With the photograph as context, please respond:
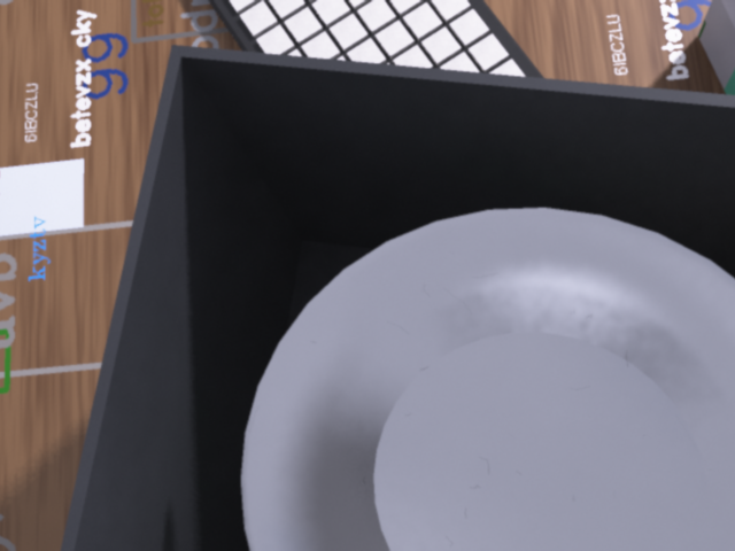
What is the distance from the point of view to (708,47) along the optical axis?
53.1 centimetres

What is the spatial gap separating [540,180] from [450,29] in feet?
0.62

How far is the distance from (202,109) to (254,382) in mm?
162

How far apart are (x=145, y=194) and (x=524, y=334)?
13.5 centimetres

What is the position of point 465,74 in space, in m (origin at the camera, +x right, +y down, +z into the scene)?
(0.032, -0.066, 0.313)

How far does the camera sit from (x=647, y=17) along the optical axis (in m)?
0.55

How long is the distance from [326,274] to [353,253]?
0.062 feet

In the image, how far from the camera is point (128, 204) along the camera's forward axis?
557mm

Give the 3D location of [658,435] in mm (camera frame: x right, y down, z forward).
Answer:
(98, 54, 321)

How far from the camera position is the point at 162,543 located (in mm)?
367

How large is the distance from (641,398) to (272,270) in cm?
21.6

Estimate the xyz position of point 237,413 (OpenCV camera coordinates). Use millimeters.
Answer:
(-60, 64, 447)

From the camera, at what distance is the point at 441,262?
0.32 meters

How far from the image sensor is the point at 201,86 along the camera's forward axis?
349 millimetres

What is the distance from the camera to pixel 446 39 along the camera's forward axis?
1.773ft

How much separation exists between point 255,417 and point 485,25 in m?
0.29

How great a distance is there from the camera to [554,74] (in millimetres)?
545

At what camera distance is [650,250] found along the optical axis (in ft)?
0.97

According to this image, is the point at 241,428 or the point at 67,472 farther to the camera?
the point at 67,472
